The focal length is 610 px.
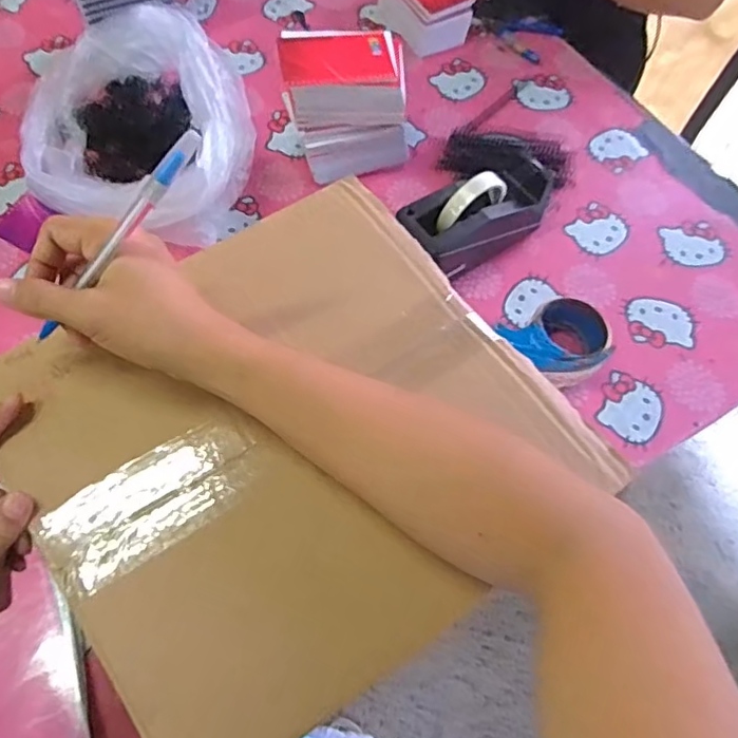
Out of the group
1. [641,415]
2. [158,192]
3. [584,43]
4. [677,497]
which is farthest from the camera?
[677,497]

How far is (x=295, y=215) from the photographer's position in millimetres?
421

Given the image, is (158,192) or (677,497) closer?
(158,192)

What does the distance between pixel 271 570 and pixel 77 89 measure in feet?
2.64

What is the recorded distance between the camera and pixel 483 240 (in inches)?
30.37

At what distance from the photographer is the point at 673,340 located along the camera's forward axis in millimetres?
812

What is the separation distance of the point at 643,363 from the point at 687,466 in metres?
1.31

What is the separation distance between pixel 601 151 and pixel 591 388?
1.323ft

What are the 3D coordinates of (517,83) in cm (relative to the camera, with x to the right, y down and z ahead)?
(22.8, -44.3, 101.4)

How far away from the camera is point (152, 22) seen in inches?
33.47

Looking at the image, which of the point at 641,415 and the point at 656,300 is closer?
the point at 641,415

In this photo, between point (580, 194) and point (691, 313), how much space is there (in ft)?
0.72

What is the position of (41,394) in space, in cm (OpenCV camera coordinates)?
(-19.3, 1.6, 34.5)

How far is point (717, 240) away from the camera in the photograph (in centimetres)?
89.7

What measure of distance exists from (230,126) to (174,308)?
0.51 m

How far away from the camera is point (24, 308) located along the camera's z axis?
0.31 meters

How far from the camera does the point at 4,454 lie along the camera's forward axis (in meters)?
0.33

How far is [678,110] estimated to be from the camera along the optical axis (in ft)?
5.51

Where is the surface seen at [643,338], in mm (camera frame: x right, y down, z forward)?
(339, -35, 805)

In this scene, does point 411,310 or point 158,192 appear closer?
point 158,192

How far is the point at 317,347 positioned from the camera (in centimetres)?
37.7

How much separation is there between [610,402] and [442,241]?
0.28 m

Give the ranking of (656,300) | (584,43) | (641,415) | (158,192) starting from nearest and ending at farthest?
(158,192), (641,415), (656,300), (584,43)
